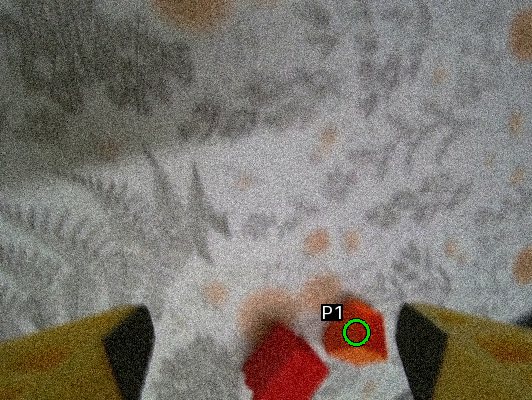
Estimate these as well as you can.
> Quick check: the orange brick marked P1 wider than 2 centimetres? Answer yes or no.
Yes.
